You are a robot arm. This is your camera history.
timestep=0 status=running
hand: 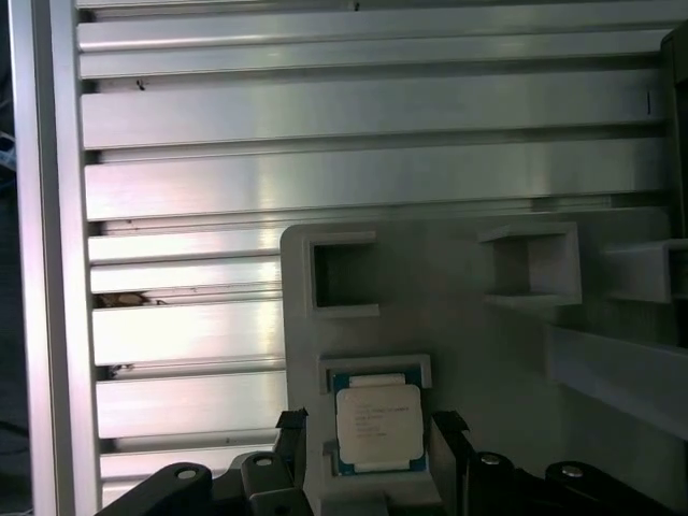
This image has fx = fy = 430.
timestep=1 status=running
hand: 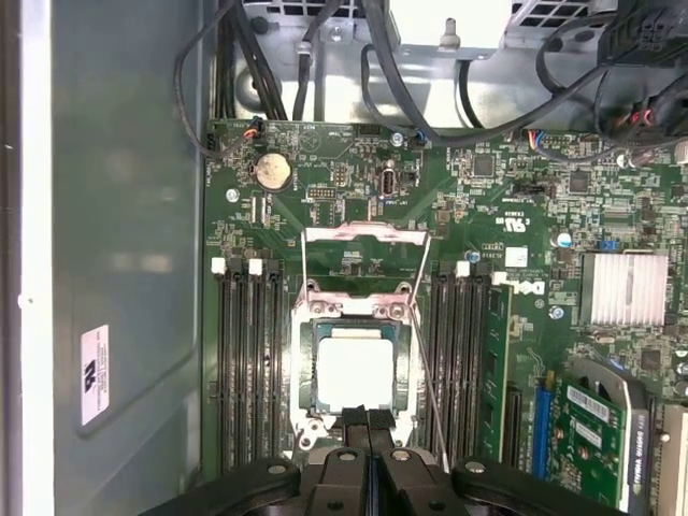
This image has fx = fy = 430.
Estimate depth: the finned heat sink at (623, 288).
249 mm
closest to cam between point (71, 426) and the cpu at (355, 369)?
Point (71, 426)
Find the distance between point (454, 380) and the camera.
258 mm
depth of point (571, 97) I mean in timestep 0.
240 mm
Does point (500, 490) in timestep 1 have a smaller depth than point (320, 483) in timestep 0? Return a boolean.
True
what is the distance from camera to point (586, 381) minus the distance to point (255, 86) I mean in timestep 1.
-37 mm
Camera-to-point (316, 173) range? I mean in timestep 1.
252 mm
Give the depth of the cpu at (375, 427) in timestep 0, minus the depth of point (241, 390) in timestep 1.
-42 mm
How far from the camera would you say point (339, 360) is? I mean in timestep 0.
216 mm
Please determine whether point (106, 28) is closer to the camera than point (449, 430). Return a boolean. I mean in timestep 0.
False
